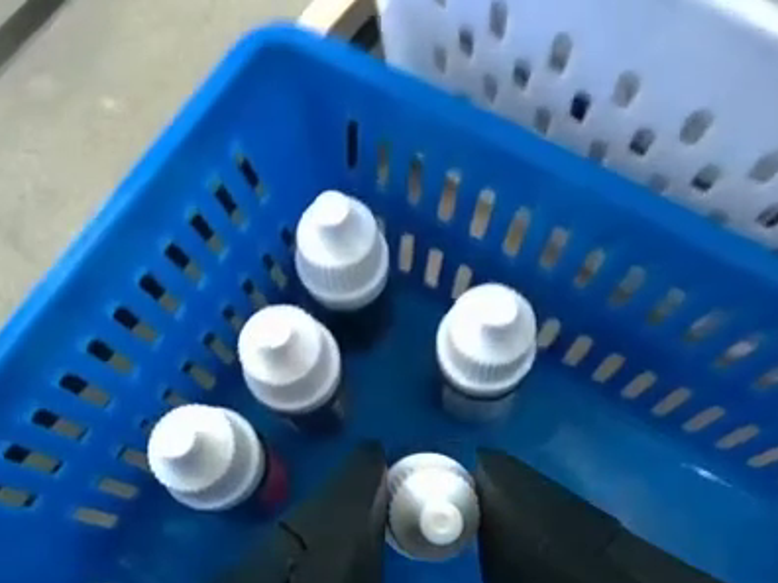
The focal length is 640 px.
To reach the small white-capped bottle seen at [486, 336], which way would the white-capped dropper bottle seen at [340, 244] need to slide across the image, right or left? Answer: Right
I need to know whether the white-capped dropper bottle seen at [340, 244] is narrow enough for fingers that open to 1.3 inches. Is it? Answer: Yes
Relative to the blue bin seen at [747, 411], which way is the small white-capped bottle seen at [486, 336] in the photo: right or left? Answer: Left
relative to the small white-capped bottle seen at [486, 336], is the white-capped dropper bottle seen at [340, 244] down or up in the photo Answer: Up
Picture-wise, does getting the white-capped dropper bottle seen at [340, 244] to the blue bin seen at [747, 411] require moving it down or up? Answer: Down
